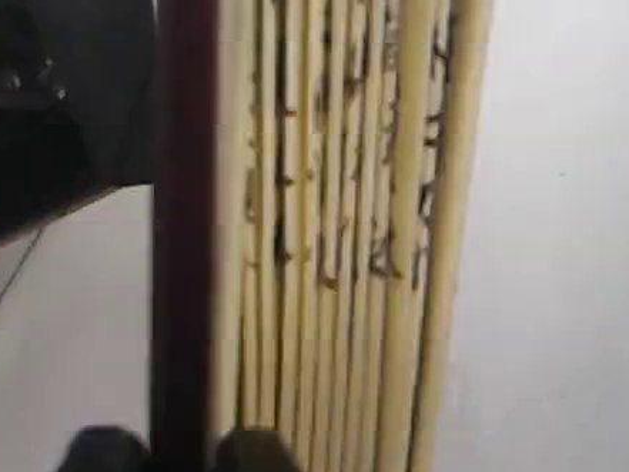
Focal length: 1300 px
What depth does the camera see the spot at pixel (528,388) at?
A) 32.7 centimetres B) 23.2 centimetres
A
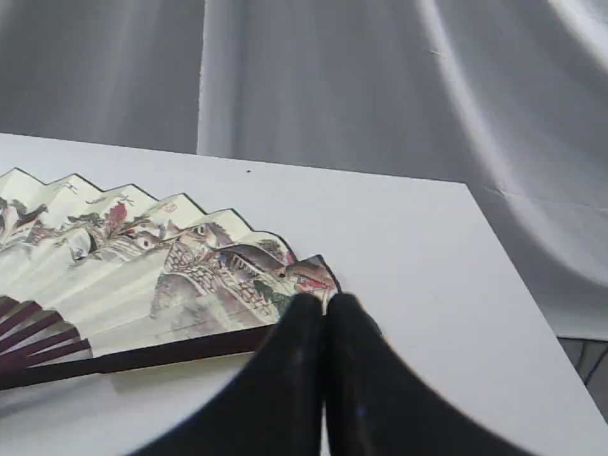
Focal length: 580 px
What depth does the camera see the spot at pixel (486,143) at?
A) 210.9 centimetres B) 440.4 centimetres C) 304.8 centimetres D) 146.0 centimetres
D
